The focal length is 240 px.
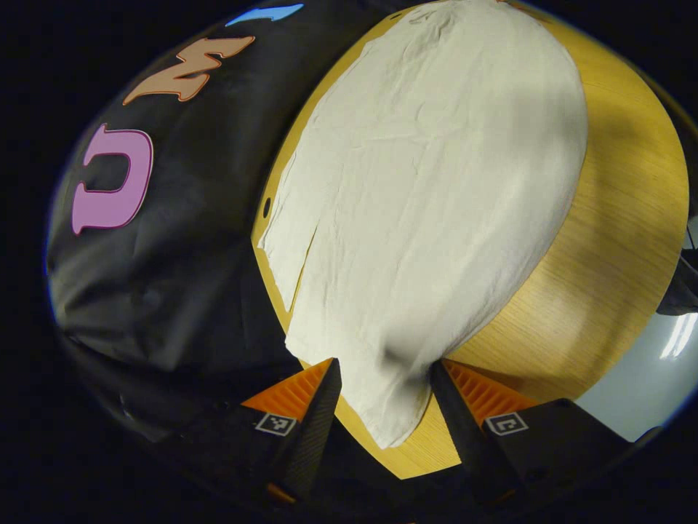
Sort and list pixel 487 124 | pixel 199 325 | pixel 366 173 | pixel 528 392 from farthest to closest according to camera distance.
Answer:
pixel 199 325, pixel 366 173, pixel 487 124, pixel 528 392

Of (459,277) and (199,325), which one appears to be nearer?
(459,277)

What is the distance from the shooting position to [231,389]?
0.62 meters

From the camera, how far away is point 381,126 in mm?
205

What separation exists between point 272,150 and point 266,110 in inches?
5.97

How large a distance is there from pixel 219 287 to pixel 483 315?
2.419 feet

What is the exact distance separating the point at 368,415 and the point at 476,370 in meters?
0.13

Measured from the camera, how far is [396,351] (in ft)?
0.52

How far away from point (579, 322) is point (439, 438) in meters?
0.14

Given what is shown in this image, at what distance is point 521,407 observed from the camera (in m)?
0.06

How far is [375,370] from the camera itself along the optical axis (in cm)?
17.5

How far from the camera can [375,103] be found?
0.718 ft

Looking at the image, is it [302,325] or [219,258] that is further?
[219,258]

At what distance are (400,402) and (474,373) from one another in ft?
0.26

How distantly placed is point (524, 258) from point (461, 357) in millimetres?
81

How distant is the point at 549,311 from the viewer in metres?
0.08

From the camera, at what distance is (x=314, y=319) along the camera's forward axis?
27.2cm

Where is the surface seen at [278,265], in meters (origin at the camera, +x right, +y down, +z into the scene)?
(-0.130, 0.006, 0.415)

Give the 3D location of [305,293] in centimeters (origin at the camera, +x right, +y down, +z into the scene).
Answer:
(-5.7, 4.6, 29.7)

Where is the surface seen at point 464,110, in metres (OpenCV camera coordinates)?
(0.078, -0.128, 0.121)

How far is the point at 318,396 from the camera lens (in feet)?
0.31

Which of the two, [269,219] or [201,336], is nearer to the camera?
[269,219]

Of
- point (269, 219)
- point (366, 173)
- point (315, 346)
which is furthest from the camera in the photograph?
point (269, 219)
